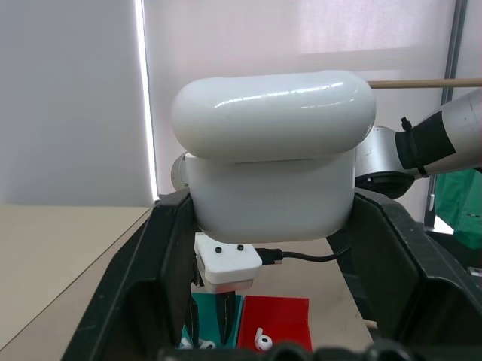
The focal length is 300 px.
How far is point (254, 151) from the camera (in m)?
0.07
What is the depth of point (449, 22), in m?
0.89
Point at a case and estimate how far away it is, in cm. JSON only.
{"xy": [272, 188], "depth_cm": 8.6}
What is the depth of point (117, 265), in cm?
6.4
